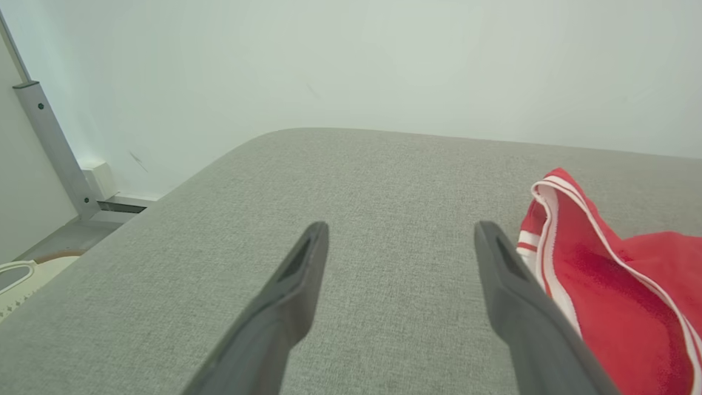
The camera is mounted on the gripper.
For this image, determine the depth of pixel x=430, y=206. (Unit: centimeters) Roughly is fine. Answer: Estimated at 32 cm.
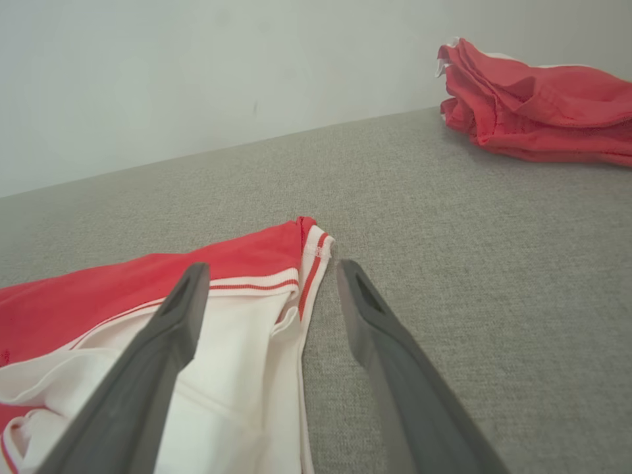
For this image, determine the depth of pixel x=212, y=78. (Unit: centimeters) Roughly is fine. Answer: Estimated at 51 cm.
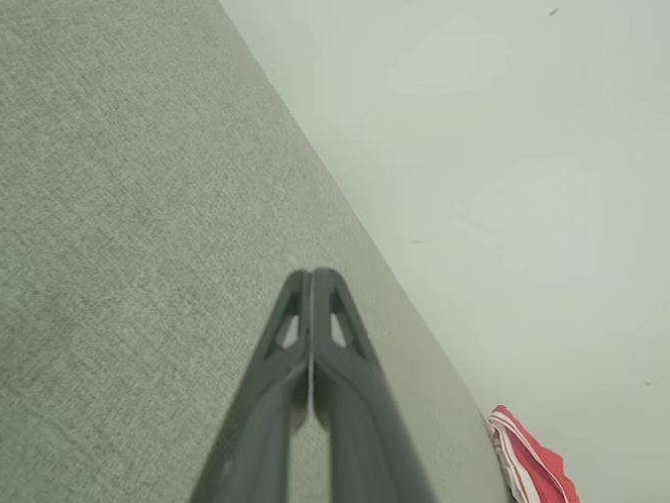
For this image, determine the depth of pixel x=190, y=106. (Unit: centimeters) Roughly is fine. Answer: Estimated at 29 cm.
